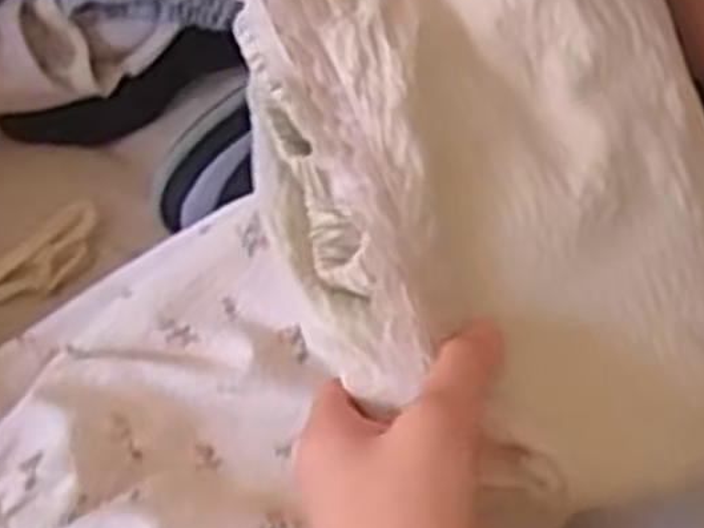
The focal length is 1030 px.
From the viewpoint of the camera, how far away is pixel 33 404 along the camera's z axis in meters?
0.426

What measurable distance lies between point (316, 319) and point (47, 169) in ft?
0.886

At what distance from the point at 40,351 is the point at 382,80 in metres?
0.187

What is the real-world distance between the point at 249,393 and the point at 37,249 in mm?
166

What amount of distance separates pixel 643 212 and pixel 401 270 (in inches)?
3.96

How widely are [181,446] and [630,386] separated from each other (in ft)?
0.587

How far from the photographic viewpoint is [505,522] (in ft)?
1.114

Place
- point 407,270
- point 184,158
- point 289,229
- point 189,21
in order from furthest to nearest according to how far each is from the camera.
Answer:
1. point 189,21
2. point 184,158
3. point 289,229
4. point 407,270

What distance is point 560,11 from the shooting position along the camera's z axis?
0.407 metres

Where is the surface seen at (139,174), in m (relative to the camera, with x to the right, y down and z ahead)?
(-0.108, -0.048, 0.591)

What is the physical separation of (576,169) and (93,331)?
0.662ft

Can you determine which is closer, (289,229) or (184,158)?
(289,229)

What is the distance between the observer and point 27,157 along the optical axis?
23.55 inches

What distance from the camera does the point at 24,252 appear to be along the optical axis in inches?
21.60

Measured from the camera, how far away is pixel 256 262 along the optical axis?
434 mm

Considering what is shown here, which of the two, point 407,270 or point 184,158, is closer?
point 407,270

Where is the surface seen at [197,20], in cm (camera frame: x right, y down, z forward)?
(-7.4, -12.4, 55.8)

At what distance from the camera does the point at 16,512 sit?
40.5cm

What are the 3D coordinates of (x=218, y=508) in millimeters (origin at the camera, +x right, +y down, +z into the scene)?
(-45, 89, 397)

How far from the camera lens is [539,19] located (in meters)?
0.409

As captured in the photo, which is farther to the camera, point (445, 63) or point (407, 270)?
point (445, 63)

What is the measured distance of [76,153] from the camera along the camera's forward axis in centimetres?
59.8

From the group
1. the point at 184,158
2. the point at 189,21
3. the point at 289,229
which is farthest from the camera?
the point at 189,21
